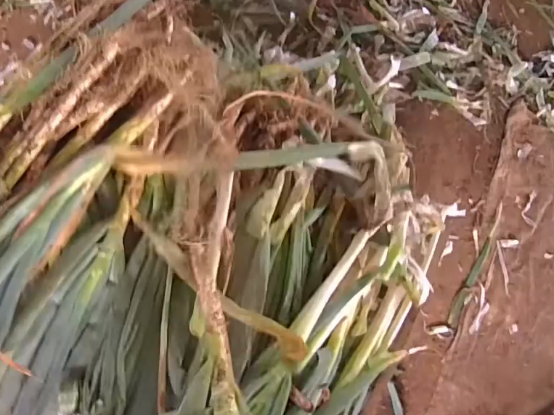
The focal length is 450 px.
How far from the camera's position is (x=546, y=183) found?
5.128ft

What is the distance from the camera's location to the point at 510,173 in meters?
1.53

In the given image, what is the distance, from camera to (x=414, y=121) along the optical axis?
5.158 feet

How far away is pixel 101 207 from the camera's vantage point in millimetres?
699

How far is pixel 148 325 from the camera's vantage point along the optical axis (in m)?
0.66

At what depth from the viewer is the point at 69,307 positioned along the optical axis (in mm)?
636

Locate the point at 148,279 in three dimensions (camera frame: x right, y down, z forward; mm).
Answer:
(-204, 113, 681)

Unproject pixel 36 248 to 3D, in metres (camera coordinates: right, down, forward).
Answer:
(-0.364, 0.056, 0.606)

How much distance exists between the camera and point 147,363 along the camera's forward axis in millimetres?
639

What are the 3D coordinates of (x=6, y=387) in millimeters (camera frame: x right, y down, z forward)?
(-424, 278, 566)

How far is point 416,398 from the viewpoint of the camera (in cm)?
125.0

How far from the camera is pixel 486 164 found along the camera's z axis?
1.53 meters
